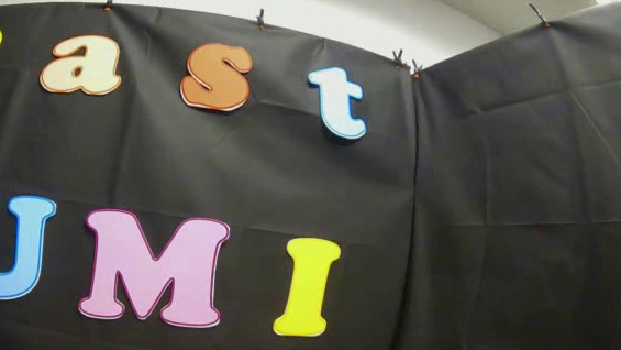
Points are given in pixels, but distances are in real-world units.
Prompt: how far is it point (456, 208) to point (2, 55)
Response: 146.2 cm

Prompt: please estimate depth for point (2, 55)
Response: 68.2 cm

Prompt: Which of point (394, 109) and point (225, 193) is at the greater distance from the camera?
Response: Point (394, 109)

